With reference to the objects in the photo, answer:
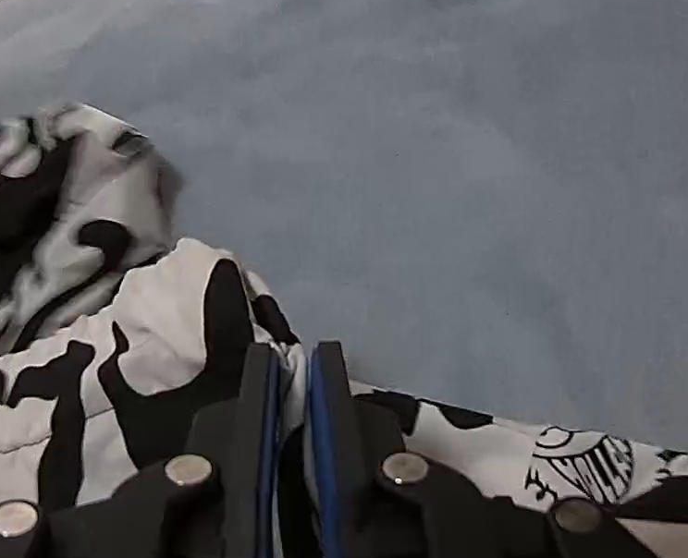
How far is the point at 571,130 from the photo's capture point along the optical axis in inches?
10.04

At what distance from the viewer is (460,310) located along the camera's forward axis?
0.699 ft

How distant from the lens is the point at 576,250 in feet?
0.702

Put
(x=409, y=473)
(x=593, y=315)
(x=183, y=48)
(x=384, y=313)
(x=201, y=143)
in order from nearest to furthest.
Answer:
(x=409, y=473), (x=593, y=315), (x=384, y=313), (x=201, y=143), (x=183, y=48)

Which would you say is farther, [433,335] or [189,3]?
[189,3]

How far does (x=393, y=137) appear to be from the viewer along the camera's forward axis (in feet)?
0.946

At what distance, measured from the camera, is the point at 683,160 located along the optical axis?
0.223m

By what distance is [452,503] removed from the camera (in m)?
0.075

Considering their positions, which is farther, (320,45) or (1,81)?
(1,81)

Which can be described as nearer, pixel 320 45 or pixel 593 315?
pixel 593 315

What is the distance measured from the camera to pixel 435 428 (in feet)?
0.494

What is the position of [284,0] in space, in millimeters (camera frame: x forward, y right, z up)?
(432, -47, 232)

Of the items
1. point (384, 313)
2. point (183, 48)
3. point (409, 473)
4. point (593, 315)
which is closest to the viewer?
point (409, 473)

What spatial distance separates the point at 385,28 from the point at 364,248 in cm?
19.5

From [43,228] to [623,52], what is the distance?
0.356m

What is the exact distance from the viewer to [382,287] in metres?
0.231

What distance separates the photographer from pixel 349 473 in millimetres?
83

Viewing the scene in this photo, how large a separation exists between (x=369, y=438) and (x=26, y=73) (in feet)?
1.969

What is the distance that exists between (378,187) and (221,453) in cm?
19.9

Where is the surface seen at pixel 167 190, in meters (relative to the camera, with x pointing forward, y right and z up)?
(0.312, -0.101, 0.050)

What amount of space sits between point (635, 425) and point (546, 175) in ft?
0.405

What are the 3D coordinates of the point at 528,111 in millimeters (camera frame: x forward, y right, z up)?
(272, 97, 84)

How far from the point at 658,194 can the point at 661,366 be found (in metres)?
0.083
